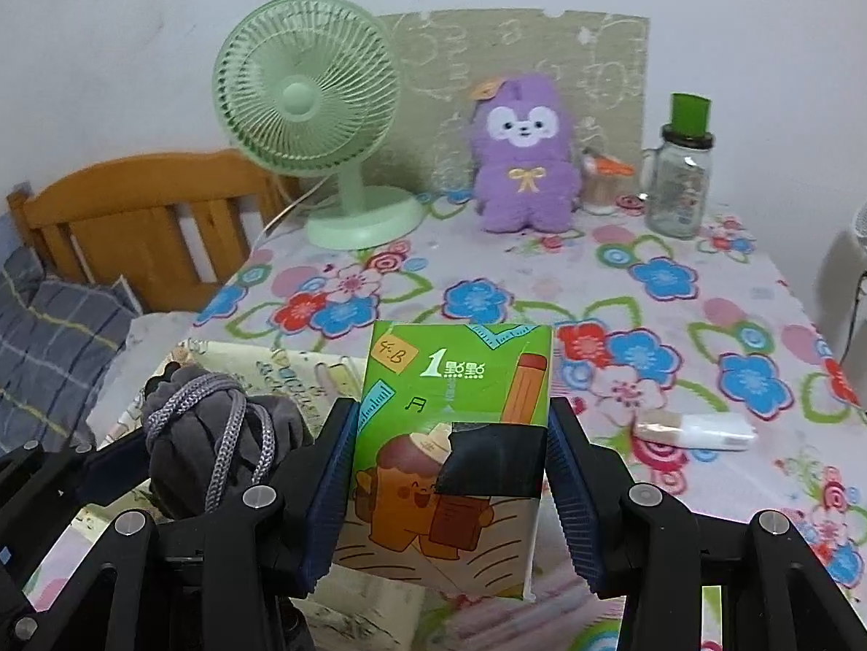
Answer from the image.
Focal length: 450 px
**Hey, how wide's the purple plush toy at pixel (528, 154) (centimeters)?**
13.2

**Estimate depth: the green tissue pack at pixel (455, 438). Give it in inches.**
4.0

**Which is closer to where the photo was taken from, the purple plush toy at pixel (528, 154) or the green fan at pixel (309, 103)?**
green fan

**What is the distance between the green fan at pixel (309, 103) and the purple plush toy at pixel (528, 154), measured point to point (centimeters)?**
27.4

